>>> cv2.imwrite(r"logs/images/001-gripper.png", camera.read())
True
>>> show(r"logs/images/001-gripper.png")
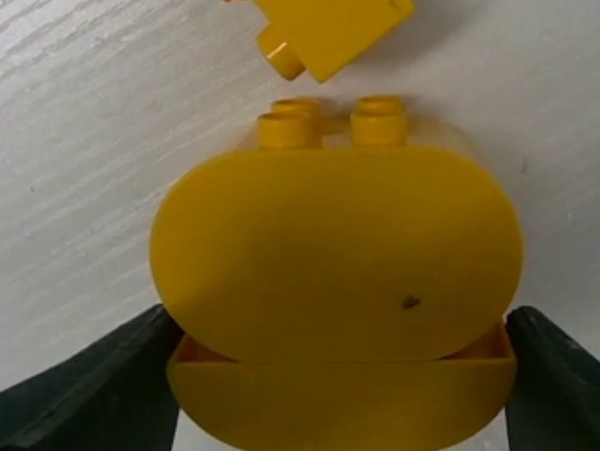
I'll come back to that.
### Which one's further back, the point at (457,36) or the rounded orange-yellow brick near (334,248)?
The point at (457,36).

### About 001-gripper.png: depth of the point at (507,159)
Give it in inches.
Roughly 5.6 inches.

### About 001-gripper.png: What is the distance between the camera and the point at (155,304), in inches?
Roughly 6.4 inches.

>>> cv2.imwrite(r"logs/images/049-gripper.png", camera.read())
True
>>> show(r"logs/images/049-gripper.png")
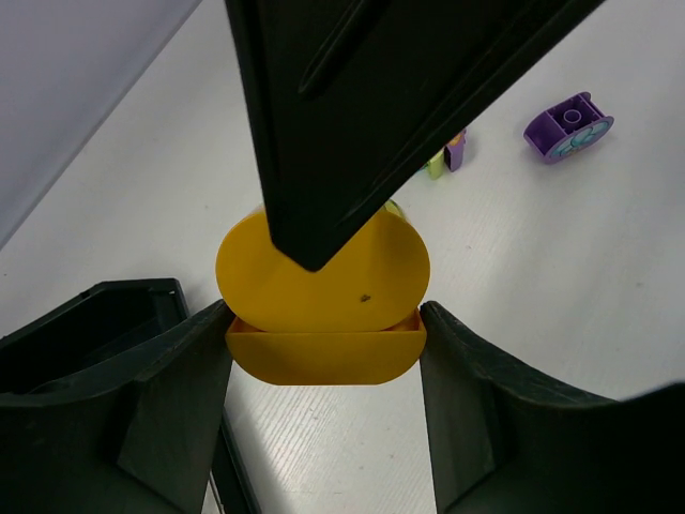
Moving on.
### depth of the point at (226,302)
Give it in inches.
Roughly 5.5 inches.

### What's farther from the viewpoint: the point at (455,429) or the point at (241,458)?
The point at (241,458).

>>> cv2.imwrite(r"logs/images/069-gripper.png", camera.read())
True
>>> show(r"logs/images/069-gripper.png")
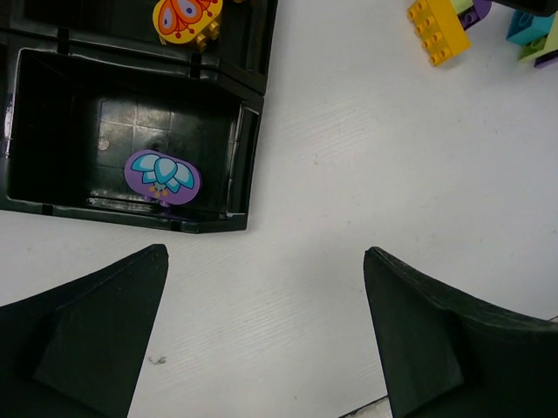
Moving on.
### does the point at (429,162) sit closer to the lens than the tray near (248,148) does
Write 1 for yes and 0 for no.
0

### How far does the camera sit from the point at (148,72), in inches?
Roughly 9.5 inches.

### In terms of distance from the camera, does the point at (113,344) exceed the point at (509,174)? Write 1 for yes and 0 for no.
0

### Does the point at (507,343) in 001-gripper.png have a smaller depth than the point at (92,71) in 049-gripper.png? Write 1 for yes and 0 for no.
1

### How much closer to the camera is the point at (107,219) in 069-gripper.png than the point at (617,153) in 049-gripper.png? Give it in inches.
4.7 inches.

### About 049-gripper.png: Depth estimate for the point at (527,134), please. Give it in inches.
Roughly 14.2 inches.

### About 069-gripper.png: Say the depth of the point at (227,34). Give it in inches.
Roughly 12.4 inches.

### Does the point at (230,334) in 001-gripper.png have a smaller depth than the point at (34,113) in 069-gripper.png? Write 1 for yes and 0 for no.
1

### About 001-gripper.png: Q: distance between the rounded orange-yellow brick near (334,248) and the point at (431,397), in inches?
Roughly 1.3 inches.

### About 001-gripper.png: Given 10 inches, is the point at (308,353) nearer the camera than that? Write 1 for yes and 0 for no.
1

